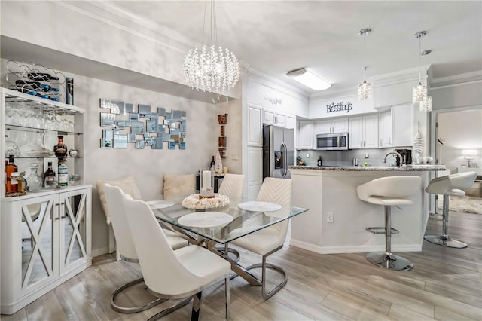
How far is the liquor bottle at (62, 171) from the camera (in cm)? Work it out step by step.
Edge pixels: (63, 158), (63, 187)
Actual size ~ 28.9 cm
Size in pixels = 187 - 158 = 29 px
Focal length ~ 240 px
Depth = focal length * actual size / size in pixels = 240 * 28.9 / 29 = 239.2 cm
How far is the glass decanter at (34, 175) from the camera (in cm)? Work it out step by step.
Edge pixels: (32, 162), (35, 191)
Actual size ~ 27.9 cm
Size in pixels = sqrt((35 - 32)**2 + (191 - 162)**2) = 29 px
Depth = focal length * actual size / size in pixels = 240 * 27.9 / 29 = 230.9 cm
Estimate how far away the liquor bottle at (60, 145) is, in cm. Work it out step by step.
Edge pixels: (58, 136), (65, 157)
Actual size ~ 23.0 cm
Size in pixels = sqrt((65 - 58)**2 + (157 - 136)**2) = 22 px
Depth = focal length * actual size / size in pixels = 240 * 23.0 / 22 = 250.9 cm
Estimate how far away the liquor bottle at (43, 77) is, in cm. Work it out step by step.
Edge pixels: (27, 75), (59, 78)
Actual size ~ 31.3 cm
Size in pixels = sqrt((59 - 27)**2 + (78 - 75)**2) = 32 px
Depth = focal length * actual size / size in pixels = 240 * 31.3 / 32 = 234.8 cm
